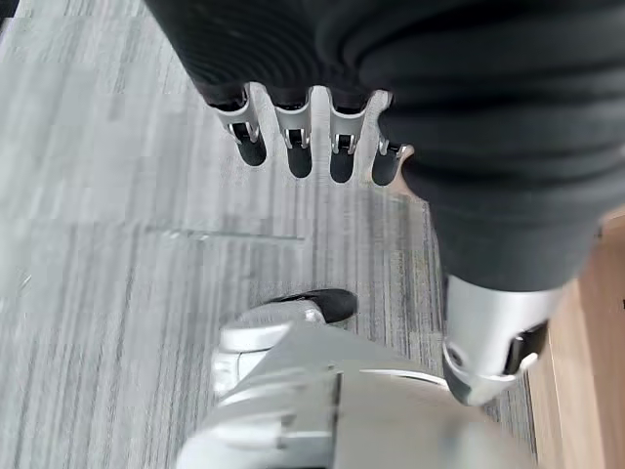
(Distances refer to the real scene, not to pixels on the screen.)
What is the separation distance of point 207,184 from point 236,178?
0.061 metres

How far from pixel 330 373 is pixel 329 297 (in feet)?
1.314

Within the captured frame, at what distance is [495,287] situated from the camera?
66 millimetres

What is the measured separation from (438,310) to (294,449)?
0.601 metres

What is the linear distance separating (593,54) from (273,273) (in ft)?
1.981

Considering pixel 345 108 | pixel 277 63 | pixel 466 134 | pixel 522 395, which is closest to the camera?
pixel 466 134

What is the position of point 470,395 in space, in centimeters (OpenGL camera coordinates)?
(4.4, -4.2, -9.0)

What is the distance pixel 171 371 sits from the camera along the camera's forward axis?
559 millimetres

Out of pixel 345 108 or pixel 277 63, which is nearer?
pixel 277 63

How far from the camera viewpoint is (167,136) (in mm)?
651

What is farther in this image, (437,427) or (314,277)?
(314,277)

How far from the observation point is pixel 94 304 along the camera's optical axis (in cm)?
56.1

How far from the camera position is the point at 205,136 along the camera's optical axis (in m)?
0.665

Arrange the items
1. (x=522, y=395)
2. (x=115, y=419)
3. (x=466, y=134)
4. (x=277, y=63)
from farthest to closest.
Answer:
(x=522, y=395) → (x=115, y=419) → (x=277, y=63) → (x=466, y=134)

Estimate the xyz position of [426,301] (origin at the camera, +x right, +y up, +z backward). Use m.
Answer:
(0.236, -0.111, -0.677)

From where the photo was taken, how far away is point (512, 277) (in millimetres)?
63

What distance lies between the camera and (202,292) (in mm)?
595

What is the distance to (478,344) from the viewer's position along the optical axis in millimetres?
77

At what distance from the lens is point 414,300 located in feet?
2.205

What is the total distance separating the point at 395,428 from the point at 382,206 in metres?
0.600

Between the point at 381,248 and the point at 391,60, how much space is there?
0.643 m

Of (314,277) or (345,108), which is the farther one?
(314,277)

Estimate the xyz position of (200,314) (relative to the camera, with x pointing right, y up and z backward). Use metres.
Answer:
(-0.227, -0.120, -0.587)
